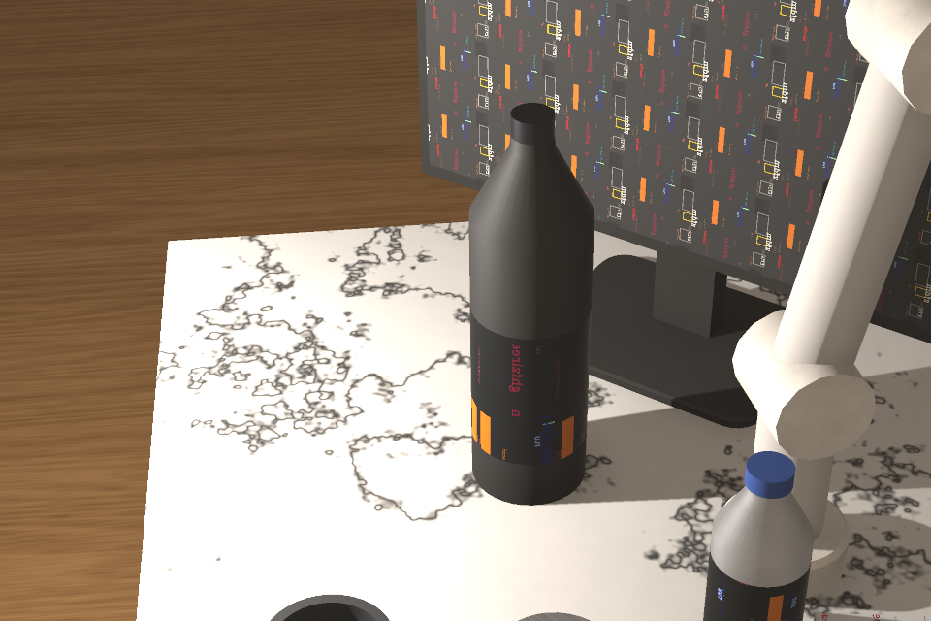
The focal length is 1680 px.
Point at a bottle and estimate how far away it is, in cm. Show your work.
Location: (530, 318)
Endpoints: (470, 304), (591, 304)
Span in the image = 591 - 470 = 121 px
Real span ≈ 8.5 cm
Depth = focal length × real span / span in the image = 1680 × 8.5 / 121 = 118.0 cm
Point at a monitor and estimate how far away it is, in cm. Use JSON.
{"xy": [670, 162], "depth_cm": 134.4}
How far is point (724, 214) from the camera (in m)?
1.339
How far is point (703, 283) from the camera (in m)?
1.399
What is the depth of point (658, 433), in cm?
133.7
